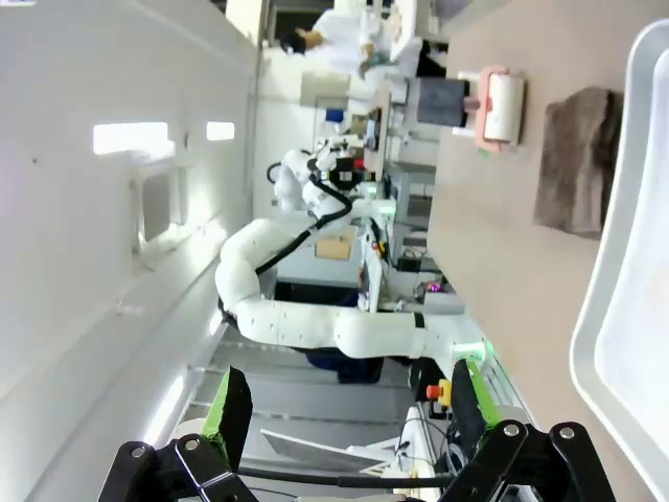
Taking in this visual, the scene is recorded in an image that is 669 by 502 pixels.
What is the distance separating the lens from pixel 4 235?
131.8 centimetres

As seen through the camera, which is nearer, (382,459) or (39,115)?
(382,459)

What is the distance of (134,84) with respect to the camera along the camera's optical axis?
7.563 ft

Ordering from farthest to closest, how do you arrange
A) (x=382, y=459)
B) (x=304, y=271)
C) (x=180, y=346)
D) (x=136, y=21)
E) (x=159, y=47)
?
(x=304, y=271)
(x=180, y=346)
(x=159, y=47)
(x=136, y=21)
(x=382, y=459)

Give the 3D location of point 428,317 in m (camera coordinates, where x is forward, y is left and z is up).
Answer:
(0.947, -0.238, -0.150)

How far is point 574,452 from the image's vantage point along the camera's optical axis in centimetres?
7.3

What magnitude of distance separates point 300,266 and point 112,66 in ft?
13.53

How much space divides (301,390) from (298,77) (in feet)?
14.61

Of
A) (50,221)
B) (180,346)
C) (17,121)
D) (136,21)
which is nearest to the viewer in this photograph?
(17,121)

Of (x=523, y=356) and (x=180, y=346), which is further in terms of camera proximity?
(x=180, y=346)

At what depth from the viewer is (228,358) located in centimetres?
429.9

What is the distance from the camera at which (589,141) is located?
1.095ft

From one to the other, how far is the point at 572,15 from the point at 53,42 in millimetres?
2252

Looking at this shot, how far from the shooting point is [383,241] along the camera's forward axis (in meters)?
2.52

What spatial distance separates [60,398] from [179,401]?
1774 mm

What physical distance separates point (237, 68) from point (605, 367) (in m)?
5.18

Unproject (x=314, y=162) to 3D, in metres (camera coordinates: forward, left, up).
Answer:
(1.059, 0.057, 0.271)

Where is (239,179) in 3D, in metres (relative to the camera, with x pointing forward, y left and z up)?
(5.075, 1.297, 1.086)

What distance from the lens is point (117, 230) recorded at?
2367 mm

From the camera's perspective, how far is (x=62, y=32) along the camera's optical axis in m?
1.43

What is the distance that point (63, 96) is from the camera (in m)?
1.60

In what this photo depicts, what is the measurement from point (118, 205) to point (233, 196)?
262.0cm

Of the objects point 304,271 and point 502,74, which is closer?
point 502,74
